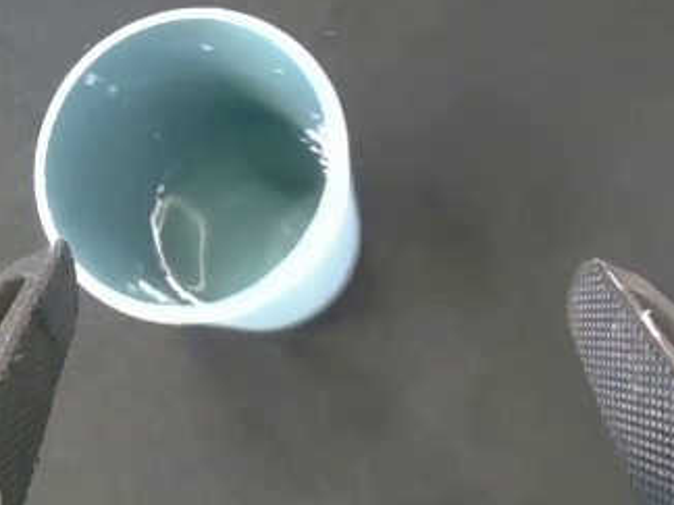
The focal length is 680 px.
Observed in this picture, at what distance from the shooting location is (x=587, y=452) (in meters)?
0.219

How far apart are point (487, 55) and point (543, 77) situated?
0.021 meters

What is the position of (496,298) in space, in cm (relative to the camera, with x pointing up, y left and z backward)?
(-1.6, -5.2, -23.0)

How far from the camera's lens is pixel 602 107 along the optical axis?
0.783ft

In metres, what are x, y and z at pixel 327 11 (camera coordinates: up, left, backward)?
(0.087, 0.004, -0.253)

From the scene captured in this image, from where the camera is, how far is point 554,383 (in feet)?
0.733

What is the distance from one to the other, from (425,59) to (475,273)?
3.05 inches

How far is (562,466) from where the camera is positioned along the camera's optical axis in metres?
0.218

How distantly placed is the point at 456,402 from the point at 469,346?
1.9cm

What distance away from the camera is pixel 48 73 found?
0.846 feet

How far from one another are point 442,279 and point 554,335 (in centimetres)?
4.0

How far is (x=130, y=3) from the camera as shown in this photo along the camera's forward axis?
0.854 feet

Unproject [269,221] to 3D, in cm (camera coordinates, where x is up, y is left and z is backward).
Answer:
(1.1, 2.5, -24.1)

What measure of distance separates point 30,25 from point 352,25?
0.416 feet

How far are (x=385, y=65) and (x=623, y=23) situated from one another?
0.080 metres

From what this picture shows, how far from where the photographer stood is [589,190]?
234 mm

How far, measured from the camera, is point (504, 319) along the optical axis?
0.749ft

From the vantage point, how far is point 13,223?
248 millimetres
